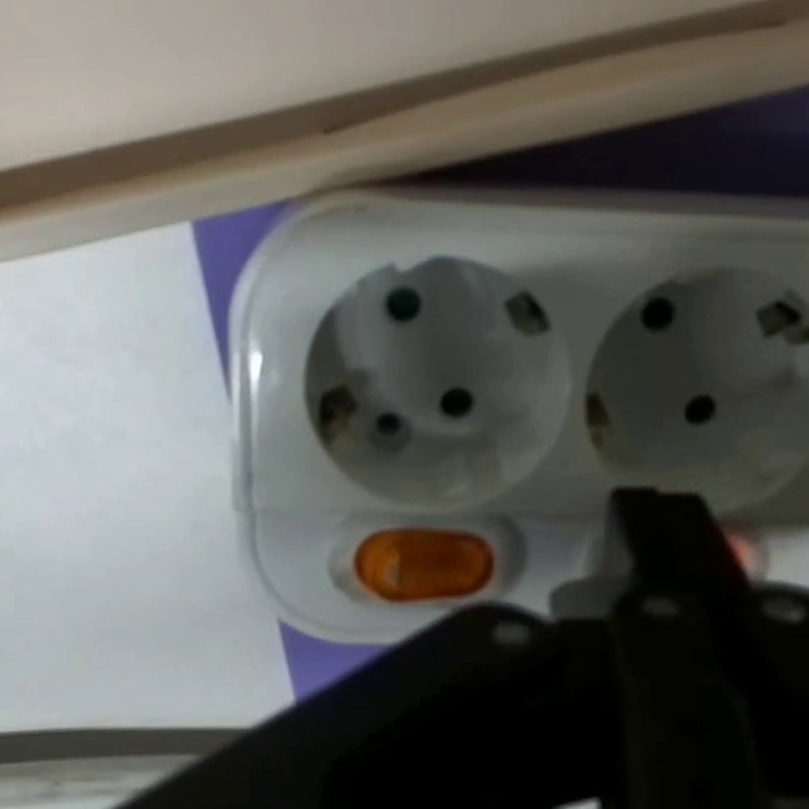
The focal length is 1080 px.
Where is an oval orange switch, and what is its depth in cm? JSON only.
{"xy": [420, 565], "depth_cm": 17.0}
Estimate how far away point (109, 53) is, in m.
0.17
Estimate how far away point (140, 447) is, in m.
0.20
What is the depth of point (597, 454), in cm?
16.6
